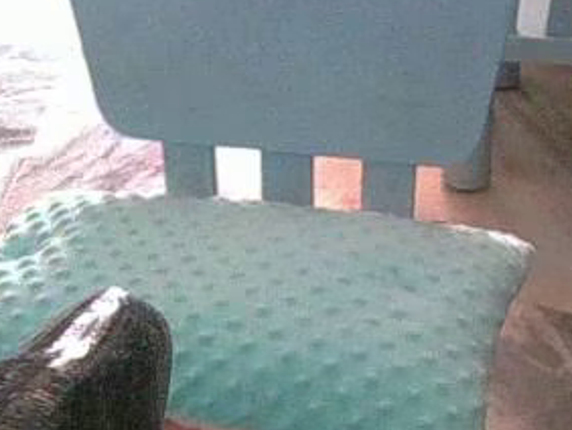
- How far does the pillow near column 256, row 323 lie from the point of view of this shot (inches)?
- Looks like 22.1 in.
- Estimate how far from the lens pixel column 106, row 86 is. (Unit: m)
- That's 0.772 m.
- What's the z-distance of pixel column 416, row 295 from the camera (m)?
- Maybe 0.581 m.
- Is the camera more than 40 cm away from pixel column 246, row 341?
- Yes.
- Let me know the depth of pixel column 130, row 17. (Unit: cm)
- The camera is 73.7 cm from pixel column 130, row 17.
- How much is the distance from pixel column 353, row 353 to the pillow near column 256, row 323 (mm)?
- Estimated: 70 mm.
